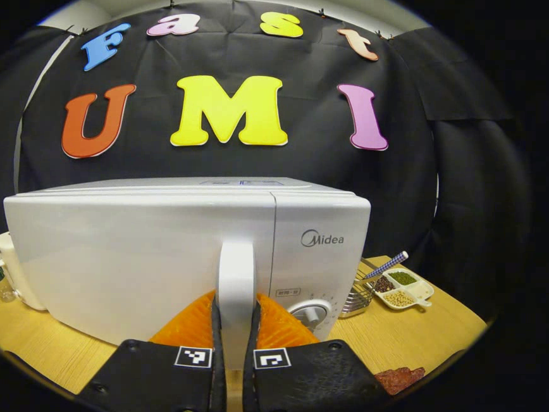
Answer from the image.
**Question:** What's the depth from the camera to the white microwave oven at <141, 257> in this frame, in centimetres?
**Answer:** Depth: 11.0 centimetres.

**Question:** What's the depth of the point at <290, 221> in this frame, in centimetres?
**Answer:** Depth: 12.2 centimetres.

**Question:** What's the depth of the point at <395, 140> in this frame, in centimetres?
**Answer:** Depth: 60.3 centimetres.

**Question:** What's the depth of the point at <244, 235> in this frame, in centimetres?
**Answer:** Depth: 12.0 centimetres.

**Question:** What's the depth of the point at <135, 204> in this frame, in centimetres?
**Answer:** Depth: 10.4 centimetres.

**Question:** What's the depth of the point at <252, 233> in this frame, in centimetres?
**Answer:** Depth: 12.0 centimetres.

